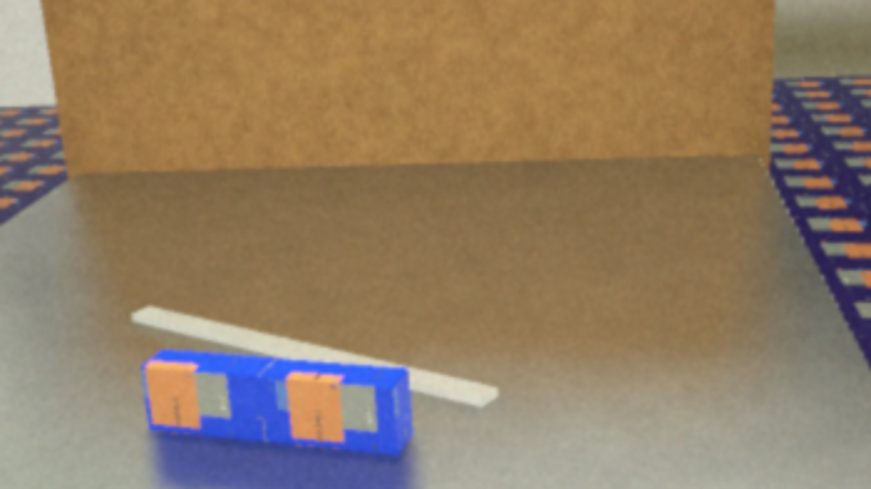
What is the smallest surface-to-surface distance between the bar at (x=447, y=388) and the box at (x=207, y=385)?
49 mm

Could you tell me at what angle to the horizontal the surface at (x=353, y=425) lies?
90°

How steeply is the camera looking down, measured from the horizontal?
18°

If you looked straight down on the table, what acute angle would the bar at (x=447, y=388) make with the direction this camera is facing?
54°

